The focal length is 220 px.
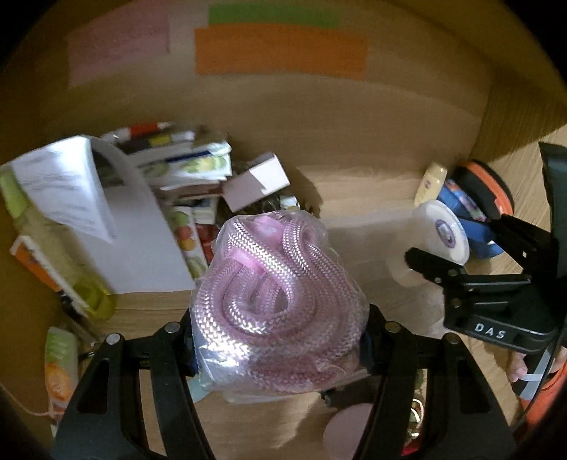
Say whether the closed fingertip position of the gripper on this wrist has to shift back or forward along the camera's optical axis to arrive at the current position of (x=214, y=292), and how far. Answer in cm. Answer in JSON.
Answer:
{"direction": "back", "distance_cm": 4.4}

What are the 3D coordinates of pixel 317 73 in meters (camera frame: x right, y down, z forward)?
(0.043, -0.184, 0.208)

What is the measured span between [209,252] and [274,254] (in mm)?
156

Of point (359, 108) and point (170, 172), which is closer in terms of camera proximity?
point (170, 172)

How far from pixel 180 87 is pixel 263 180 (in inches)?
5.99

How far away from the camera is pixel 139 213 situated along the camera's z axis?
0.510 ft

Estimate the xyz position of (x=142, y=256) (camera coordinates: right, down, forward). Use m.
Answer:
(-0.147, 0.029, 0.195)

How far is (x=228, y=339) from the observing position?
0.234 ft

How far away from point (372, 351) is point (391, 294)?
0.202m

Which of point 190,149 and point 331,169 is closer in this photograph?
point 190,149

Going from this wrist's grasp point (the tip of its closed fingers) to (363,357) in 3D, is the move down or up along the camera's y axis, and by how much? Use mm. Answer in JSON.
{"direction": "down", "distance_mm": 21}

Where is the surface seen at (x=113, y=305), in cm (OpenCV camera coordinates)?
(-22.2, 10.2, 20.9)

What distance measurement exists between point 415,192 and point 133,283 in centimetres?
49.9

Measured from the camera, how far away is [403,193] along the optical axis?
365 mm

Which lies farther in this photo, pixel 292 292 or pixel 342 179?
pixel 342 179

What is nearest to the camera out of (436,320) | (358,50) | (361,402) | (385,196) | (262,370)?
(262,370)

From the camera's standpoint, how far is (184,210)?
0.619 ft

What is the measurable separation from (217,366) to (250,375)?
0.54 inches

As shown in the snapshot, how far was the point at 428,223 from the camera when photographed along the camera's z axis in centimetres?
14.5

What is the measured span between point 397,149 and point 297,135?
0.169 meters

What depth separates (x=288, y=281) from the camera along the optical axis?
0.297ft

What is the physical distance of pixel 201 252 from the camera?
225mm

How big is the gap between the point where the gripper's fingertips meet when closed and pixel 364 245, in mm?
206

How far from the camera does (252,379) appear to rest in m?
0.068

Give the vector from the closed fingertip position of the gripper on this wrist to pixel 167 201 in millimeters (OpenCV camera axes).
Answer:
(-99, -59, 40)

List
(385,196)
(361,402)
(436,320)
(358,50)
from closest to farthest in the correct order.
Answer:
(361,402) < (358,50) < (436,320) < (385,196)

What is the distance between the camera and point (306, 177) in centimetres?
31.3
